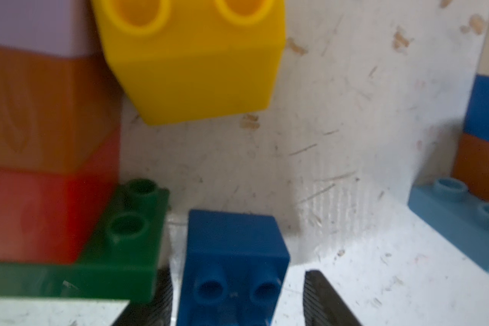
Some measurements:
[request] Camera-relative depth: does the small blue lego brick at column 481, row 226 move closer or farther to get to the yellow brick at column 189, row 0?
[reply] closer
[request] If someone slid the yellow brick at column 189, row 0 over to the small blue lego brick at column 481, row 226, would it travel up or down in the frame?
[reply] down
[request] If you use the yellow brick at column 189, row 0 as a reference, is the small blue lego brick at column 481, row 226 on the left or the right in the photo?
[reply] right
